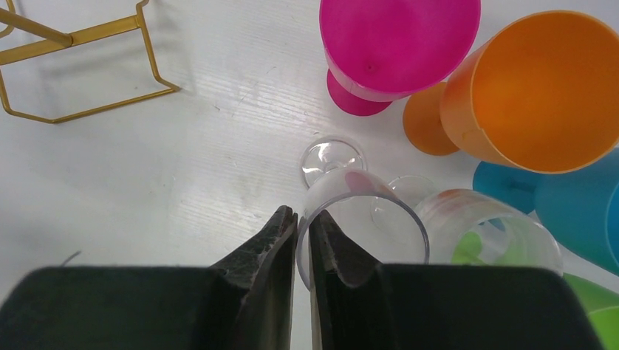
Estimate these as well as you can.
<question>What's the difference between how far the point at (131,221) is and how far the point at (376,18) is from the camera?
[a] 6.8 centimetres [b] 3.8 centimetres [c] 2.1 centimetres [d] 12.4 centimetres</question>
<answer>[d] 12.4 centimetres</answer>
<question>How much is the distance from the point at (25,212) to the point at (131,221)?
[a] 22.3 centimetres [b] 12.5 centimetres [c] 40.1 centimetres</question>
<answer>[b] 12.5 centimetres</answer>
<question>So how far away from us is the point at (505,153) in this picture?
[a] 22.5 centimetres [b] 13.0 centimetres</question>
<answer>[a] 22.5 centimetres</answer>
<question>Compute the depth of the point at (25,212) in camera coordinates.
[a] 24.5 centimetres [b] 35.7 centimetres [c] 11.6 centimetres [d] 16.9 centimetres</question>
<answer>[b] 35.7 centimetres</answer>
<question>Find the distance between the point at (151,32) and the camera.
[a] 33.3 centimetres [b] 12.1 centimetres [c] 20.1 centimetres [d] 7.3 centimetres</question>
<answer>[a] 33.3 centimetres</answer>
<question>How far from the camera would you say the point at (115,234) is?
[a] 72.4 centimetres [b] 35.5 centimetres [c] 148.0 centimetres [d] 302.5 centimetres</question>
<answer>[b] 35.5 centimetres</answer>
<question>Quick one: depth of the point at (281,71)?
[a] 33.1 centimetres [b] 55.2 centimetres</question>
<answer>[a] 33.1 centimetres</answer>
